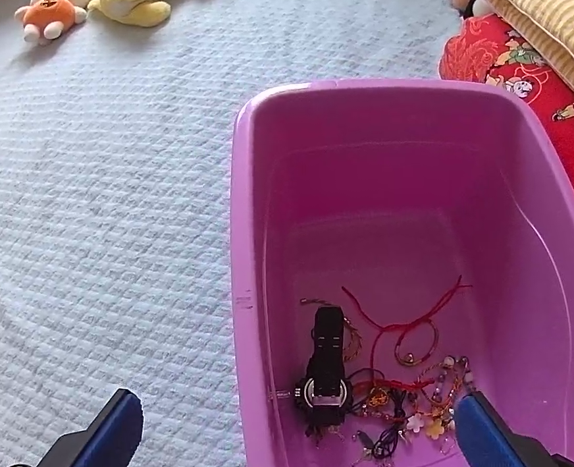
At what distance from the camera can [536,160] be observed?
11.26 inches

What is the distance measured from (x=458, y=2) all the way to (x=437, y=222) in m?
0.483

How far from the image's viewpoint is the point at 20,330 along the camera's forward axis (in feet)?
1.330

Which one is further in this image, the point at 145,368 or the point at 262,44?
the point at 262,44

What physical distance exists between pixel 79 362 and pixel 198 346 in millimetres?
143

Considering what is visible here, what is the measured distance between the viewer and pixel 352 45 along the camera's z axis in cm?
58.5

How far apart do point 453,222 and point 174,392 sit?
361mm

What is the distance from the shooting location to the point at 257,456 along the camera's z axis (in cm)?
19.1

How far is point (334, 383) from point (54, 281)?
13.88 inches

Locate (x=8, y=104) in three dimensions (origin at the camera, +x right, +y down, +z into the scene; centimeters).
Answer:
(-50.1, -25.0, 58.0)

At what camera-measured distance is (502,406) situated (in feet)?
1.107

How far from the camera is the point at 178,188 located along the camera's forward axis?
0.479 m

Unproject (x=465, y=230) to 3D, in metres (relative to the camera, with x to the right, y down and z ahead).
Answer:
(0.199, -0.007, 0.424)

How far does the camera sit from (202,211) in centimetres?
46.4

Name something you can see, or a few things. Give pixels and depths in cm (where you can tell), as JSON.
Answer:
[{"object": "red cord bracelet", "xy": [405, 329]}, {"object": "black wristwatch", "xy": [324, 375], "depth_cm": 30.3}, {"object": "pale blue quilted bedspread", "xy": [36, 211], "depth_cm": 47.9}]

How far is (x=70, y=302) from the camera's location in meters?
0.420

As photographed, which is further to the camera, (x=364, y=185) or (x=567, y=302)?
(x=364, y=185)

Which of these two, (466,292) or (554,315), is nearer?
(554,315)
